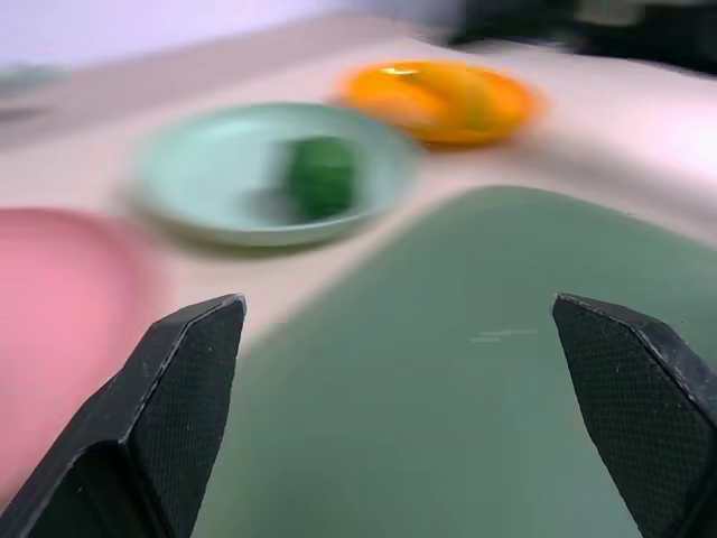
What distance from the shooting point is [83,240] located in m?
0.256

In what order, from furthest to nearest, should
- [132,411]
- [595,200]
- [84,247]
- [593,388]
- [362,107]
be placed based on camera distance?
[362,107] > [595,200] > [84,247] > [593,388] > [132,411]

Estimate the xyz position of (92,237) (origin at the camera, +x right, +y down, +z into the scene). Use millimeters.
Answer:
(-156, -20, 258)

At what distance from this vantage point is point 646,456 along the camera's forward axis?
0.069 m

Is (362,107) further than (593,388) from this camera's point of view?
Yes

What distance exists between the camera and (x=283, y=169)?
0.974 ft

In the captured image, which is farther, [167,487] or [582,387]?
[582,387]

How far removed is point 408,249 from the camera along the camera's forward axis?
0.266 metres

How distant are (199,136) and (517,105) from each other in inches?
11.94

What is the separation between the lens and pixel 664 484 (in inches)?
2.57

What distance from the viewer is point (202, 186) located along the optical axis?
0.997ft

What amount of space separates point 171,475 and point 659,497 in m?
0.073

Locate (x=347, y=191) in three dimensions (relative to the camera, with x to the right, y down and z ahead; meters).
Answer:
(-0.007, -0.049, 0.275)

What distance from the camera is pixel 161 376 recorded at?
64 millimetres

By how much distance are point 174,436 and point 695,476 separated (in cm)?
7.4

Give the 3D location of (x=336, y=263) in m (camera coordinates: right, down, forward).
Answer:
(-0.013, -0.004, 0.257)

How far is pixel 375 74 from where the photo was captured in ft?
1.519

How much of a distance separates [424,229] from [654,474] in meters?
0.222

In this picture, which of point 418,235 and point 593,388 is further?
point 418,235

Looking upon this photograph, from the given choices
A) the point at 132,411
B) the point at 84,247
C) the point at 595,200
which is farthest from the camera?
the point at 595,200

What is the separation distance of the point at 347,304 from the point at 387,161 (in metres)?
0.153

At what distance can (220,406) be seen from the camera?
0.276 feet

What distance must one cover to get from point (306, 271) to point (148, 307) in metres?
0.084
